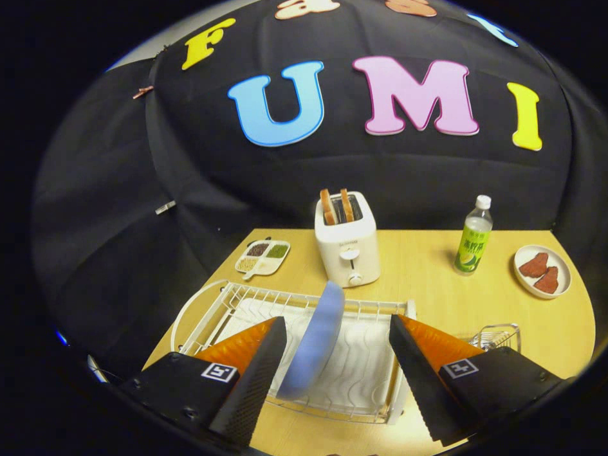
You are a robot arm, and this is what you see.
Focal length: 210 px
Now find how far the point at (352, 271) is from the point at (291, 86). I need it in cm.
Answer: 59.3
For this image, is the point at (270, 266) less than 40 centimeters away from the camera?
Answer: No.
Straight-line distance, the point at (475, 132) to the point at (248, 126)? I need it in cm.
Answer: 68.9
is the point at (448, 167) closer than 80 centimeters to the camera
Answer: Yes.
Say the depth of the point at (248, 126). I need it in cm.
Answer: 58.4
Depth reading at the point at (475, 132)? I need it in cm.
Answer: 38.9
